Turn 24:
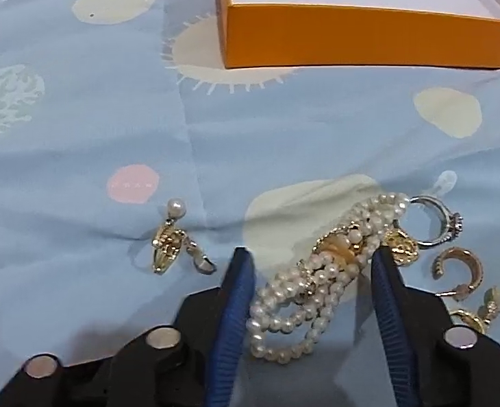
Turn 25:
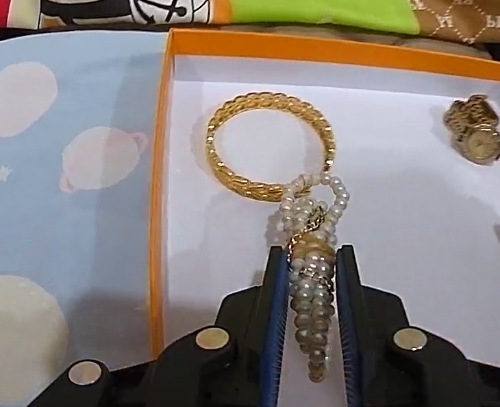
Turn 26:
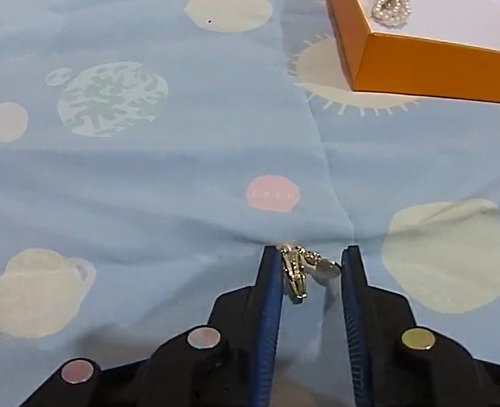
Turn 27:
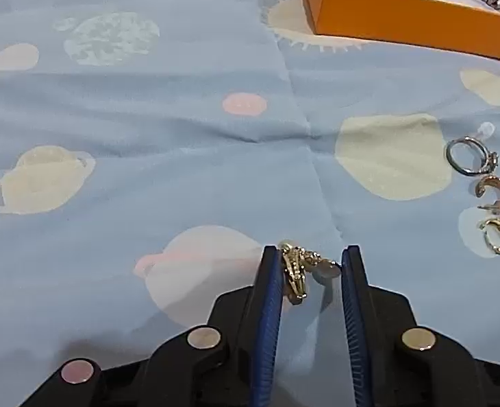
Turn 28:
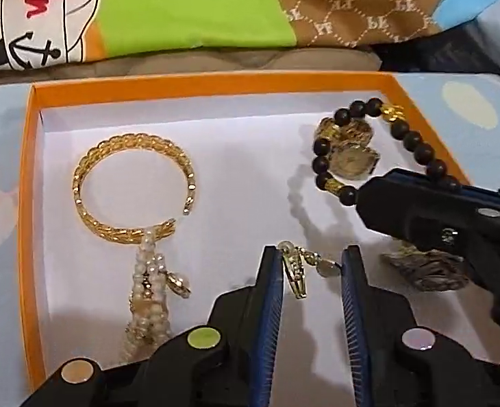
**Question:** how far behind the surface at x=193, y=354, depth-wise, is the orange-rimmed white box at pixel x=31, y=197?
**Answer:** 8.0 cm

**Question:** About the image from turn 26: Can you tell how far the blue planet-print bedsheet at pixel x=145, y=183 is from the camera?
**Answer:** 15.2 cm

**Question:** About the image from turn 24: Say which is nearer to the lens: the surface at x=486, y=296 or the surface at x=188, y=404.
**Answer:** The surface at x=188, y=404

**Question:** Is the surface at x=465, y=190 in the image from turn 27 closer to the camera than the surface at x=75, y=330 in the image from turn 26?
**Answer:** No

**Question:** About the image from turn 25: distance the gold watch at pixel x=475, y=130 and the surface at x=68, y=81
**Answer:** 21.1 cm

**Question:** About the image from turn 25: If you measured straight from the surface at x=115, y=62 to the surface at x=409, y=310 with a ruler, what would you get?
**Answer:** 18.3 cm

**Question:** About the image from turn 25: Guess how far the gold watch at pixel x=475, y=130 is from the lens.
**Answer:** 19.3 cm

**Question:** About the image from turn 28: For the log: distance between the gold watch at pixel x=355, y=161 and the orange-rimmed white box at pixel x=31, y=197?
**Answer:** 15.9 cm

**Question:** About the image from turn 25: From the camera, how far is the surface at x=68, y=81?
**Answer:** 19.3 cm

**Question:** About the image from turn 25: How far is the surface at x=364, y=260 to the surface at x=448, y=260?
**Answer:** 4.0 cm

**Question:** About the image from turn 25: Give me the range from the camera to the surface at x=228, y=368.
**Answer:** 7.6 cm

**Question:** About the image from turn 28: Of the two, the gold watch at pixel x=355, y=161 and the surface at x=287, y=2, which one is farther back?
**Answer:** The surface at x=287, y=2

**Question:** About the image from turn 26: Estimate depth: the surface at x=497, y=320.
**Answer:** 12.4 cm

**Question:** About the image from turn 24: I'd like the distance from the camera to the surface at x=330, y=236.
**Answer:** 13.4 cm

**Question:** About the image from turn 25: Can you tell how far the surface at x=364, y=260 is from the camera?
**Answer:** 16.2 cm

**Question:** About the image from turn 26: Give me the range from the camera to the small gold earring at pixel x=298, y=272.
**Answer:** 13.3 cm

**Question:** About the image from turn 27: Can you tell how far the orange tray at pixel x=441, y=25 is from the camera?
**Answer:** 20.4 cm

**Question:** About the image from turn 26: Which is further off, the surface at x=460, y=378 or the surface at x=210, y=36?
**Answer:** The surface at x=210, y=36

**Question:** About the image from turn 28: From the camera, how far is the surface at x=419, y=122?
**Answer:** 22.4 cm

